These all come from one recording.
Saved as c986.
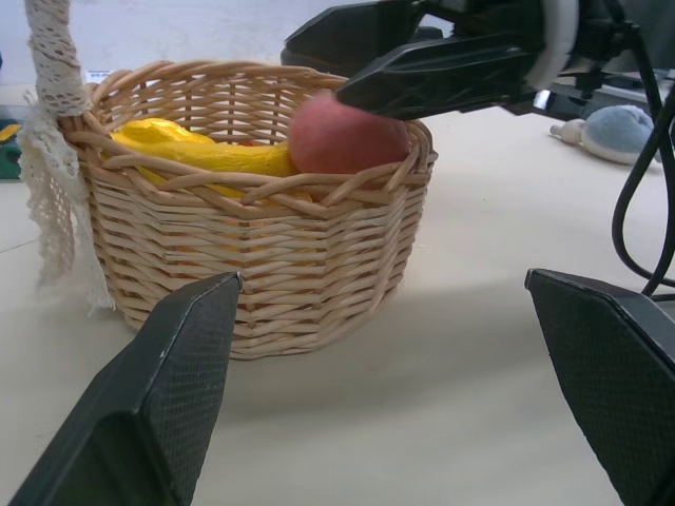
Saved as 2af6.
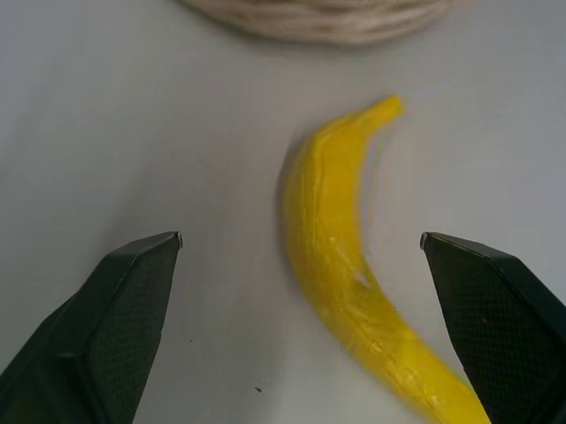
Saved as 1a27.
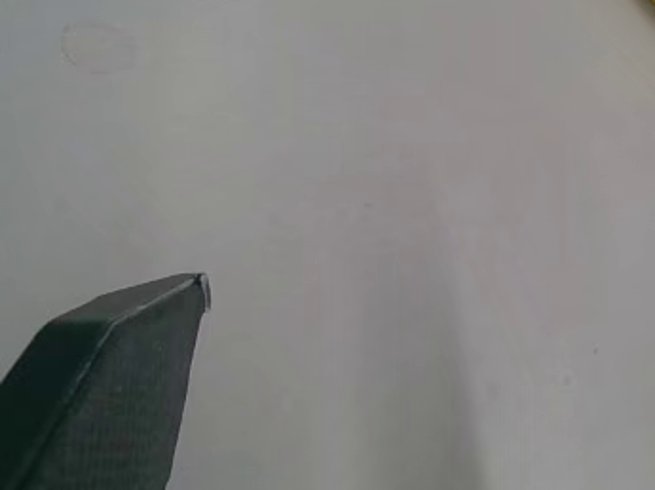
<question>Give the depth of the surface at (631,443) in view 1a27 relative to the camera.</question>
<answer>173mm from the camera.</answer>
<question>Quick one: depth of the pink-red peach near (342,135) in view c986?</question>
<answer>It's about 195mm away.</answer>
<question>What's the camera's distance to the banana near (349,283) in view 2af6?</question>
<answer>That's 132mm.</answer>
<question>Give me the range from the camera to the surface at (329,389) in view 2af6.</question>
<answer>The surface at (329,389) in view 2af6 sits about 144mm away.</answer>
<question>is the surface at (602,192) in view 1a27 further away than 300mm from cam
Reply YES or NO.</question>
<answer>NO.</answer>
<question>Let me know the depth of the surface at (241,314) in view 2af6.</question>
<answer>It's 145mm away.</answer>
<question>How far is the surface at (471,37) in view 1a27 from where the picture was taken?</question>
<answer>238mm.</answer>
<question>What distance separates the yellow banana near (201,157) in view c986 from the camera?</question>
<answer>The depth is 199mm.</answer>
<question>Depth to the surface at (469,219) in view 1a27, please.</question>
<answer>Maybe 202mm.</answer>
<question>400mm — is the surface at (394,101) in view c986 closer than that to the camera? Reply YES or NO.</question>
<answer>YES.</answer>
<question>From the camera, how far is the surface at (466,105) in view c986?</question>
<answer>Roughly 161mm.</answer>
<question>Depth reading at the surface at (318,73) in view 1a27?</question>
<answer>About 224mm from the camera.</answer>
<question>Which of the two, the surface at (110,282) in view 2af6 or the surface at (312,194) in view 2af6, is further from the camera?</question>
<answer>It's the surface at (312,194) in view 2af6.</answer>
